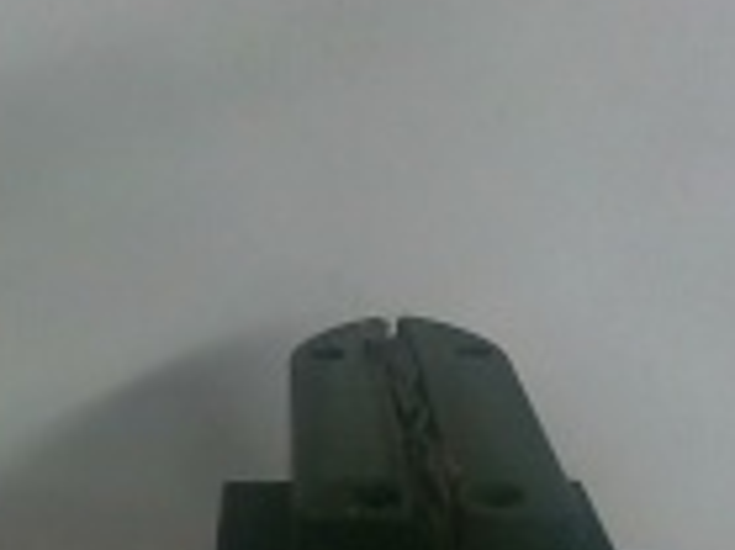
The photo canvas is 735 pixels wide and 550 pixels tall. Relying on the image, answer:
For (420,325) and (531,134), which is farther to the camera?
(531,134)

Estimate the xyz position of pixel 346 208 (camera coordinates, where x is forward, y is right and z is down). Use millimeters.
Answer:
(131, -3, -7)

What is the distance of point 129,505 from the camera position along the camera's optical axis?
114 mm

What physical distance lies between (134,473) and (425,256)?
0.040 metres

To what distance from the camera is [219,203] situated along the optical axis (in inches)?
5.03

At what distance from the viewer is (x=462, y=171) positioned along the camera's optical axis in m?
0.135

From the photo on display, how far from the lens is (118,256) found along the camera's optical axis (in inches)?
4.85

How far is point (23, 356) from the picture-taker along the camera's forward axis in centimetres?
11.7

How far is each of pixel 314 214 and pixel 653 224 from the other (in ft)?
0.131

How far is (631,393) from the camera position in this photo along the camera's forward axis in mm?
129

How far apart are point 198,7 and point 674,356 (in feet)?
0.223

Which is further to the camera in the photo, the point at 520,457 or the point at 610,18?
the point at 610,18

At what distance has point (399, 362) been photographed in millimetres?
98

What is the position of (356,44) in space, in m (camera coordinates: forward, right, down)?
(0.139, -0.002, -0.027)

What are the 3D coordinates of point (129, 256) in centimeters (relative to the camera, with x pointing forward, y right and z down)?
(12.4, -2.6, -0.2)

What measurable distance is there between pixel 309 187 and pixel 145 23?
2.7cm

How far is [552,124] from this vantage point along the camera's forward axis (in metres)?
0.140

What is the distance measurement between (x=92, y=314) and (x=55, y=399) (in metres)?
0.010

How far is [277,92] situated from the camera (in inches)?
5.29
